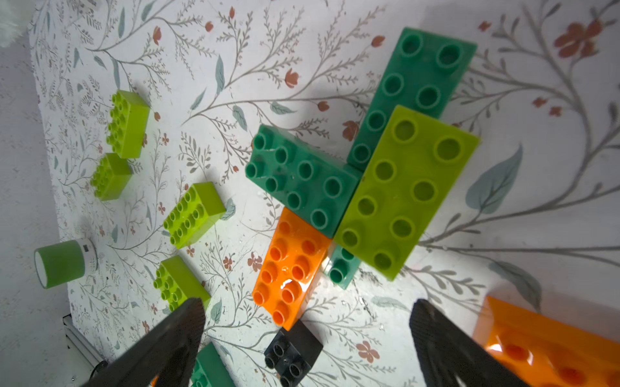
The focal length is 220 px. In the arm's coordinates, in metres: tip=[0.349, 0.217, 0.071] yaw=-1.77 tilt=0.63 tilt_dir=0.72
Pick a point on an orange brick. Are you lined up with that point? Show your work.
Orange brick: at (295, 255)
Where the gripper would land if it went straight down: (338, 278)
Offset right in the image ≈ -0.023 m
Offset up in the image ≈ 0.012 m
Image right, in the arm's axes = (cos(yaw), sin(yaw)) = (cos(-1.77), sin(-1.77)) = (-0.198, -0.980)
Image up, in the arm's axes = (-sin(yaw), cos(yaw)) = (0.980, -0.198)
Move = offset right × image right + offset up × image up = -0.023 × (-0.198, -0.980) + 0.012 × (0.980, -0.198) = (0.016, 0.020) m
New position = tip + move = (0.349, 0.217) + (0.016, 0.020) = (0.365, 0.237) m
Distance to move = √(0.016² + 0.020²) = 0.026 m
Lined up (within 0.02 m)? 0.026 ≥ 0.02, so no
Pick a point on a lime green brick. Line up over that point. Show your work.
Lime green brick: at (423, 152)
Where the gripper would land if it went straight down: (338, 278)
Offset right in the image ≈ 0.041 m
Offset up in the image ≈ 0.065 m
Image right, in the arm's axes = (cos(yaw), sin(yaw)) = (cos(-1.77), sin(-1.77)) = (-0.198, -0.980)
Image up, in the arm's axes = (-sin(yaw), cos(yaw)) = (0.980, -0.198)
Move = offset right × image right + offset up × image up = 0.041 × (-0.198, -0.980) + 0.065 × (0.980, -0.198) = (0.056, -0.053) m
New position = tip + move = (0.349, 0.217) + (0.056, -0.053) = (0.405, 0.164) m
Distance to move = √(0.056² + (-0.053)²) = 0.077 m
Already lined up (within 0.02 m)? 0.077 ≥ 0.02, so no
